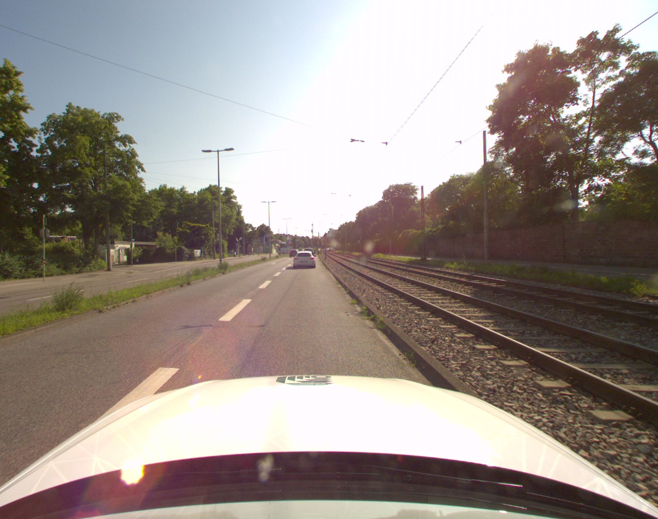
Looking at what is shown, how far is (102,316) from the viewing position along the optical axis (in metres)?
7.50

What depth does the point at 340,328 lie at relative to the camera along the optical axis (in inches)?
262

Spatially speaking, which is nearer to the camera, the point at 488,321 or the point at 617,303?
the point at 488,321

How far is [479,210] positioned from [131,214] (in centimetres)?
3088

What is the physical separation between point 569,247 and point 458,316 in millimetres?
17826

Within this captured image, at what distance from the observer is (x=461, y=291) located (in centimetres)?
1141

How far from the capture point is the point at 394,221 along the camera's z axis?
231 feet

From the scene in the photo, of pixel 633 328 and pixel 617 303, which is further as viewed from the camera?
pixel 617 303

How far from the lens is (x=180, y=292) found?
1200cm

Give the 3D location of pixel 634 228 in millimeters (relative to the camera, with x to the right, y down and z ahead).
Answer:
(13858, -1446, 16723)

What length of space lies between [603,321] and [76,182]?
3844cm

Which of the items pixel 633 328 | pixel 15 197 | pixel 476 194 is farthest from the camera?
pixel 476 194

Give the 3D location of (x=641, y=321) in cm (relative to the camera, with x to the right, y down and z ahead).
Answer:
(534, 105, 637)

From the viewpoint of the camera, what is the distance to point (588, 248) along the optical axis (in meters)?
19.3

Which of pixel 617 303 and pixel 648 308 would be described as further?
pixel 617 303

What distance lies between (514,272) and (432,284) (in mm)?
4586

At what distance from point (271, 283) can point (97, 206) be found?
1924 centimetres

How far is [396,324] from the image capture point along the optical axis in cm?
649

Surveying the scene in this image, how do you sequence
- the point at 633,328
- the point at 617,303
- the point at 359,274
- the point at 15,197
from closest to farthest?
1. the point at 633,328
2. the point at 617,303
3. the point at 359,274
4. the point at 15,197

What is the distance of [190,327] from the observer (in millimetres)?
6434

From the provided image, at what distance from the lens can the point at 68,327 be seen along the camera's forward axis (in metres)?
6.35

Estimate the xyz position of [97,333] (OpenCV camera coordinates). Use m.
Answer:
(-4.23, 1.34, 5.81)

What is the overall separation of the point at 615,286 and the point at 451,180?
79.6 ft
